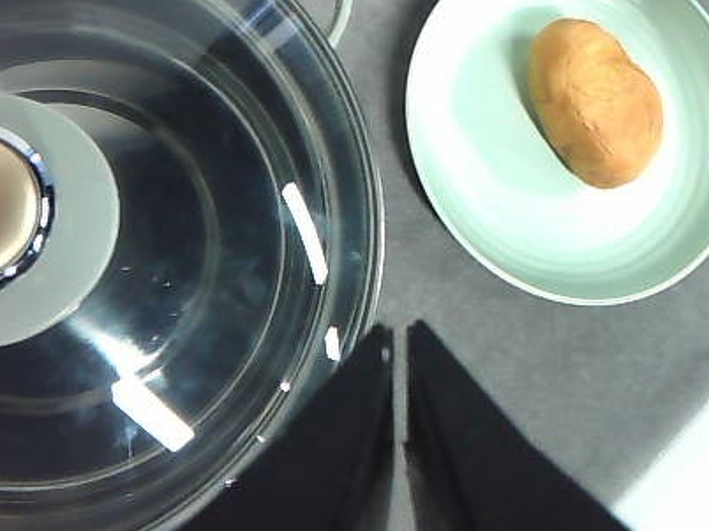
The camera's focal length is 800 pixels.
Q1. How far should the jaws open to grab the potato at (597, 104)? No need to be exact.
A1. 59 mm.

Q2. how long the potato at (597, 104) in real life
No need to be exact.
A2. 91 mm.

